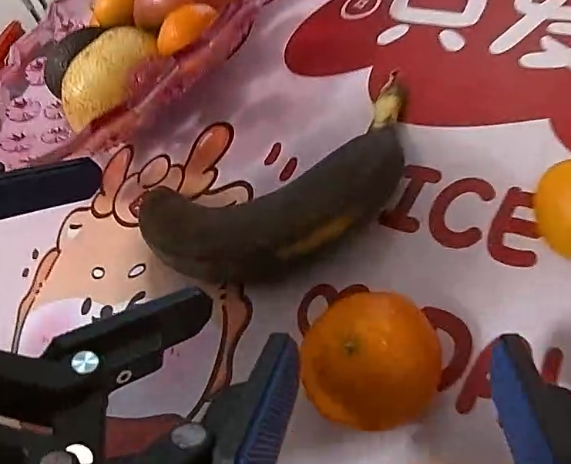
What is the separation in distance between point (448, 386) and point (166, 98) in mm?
170

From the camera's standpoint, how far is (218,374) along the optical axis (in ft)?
0.624

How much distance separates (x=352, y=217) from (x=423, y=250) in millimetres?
31

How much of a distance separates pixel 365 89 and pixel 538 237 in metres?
0.117

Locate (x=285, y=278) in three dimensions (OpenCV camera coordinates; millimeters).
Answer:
(0, 19, 197)

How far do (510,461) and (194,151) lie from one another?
0.217 metres

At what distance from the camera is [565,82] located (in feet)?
0.588

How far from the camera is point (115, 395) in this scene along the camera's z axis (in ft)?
0.688

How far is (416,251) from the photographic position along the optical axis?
17.6 centimetres

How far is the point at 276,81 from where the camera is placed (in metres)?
0.260

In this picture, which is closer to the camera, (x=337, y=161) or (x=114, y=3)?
(x=337, y=161)

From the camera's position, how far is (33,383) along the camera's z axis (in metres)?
0.100

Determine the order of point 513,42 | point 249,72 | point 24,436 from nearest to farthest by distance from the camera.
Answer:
point 24,436, point 513,42, point 249,72

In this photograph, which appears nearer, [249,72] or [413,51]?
[413,51]

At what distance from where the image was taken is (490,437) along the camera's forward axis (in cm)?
13.3

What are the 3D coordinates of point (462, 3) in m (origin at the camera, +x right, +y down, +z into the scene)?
(0.095, -0.131, 0.230)

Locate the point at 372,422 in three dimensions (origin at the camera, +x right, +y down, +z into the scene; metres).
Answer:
(0.024, 0.058, 0.132)

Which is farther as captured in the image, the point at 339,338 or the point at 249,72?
the point at 249,72

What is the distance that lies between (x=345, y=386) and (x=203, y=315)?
5.0 cm

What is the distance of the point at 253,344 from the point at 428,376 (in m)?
0.081

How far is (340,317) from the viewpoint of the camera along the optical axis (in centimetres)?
14.1

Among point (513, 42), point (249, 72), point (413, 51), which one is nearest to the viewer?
point (513, 42)

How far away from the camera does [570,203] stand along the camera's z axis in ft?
0.427
